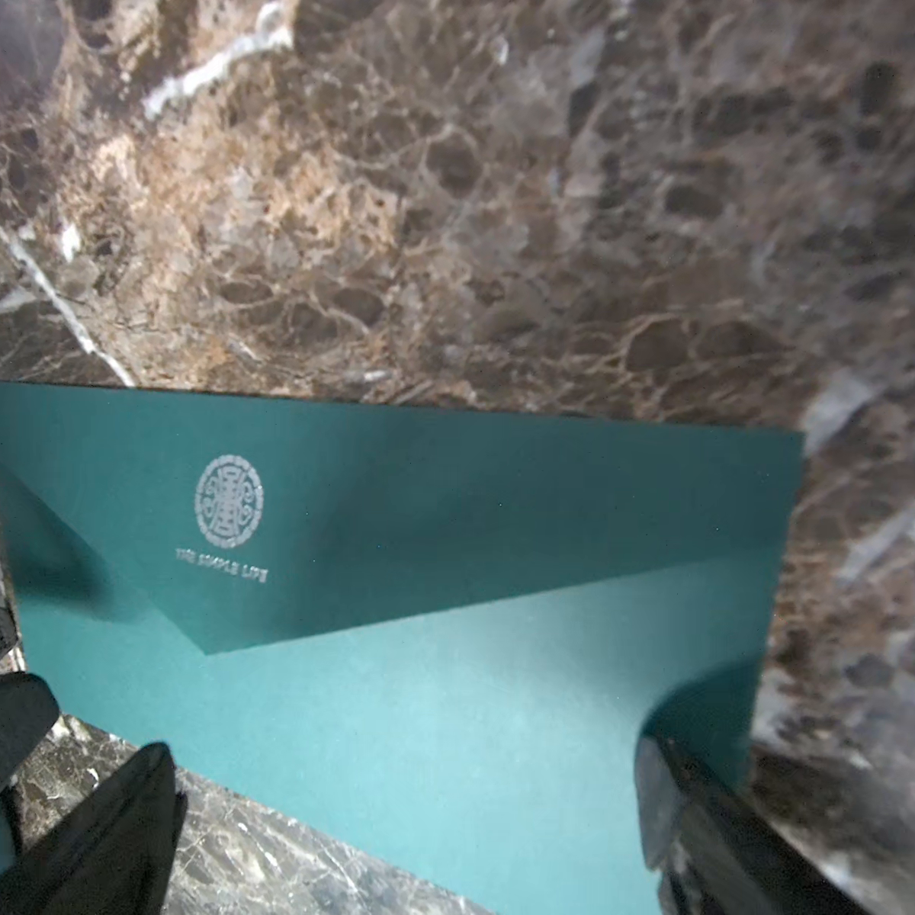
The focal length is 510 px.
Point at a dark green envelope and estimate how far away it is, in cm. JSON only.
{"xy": [399, 608], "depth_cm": 11.2}
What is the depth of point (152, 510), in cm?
13.5
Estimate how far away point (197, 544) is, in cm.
12.8
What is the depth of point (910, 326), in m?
0.071
